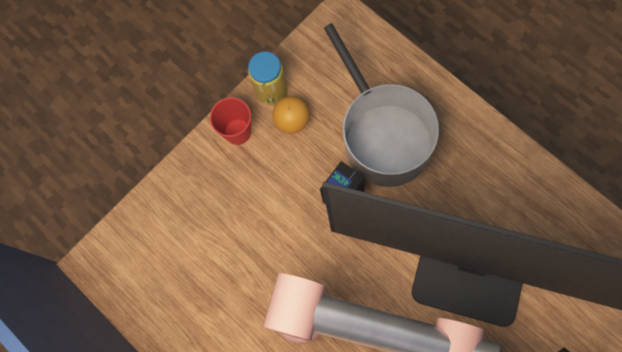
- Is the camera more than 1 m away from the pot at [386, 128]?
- Yes.
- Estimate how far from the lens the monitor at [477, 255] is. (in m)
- Approximately 1.20 m.
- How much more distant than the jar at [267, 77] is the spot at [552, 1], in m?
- Approximately 0.96 m.
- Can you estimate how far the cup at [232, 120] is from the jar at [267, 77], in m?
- Approximately 0.17 m.
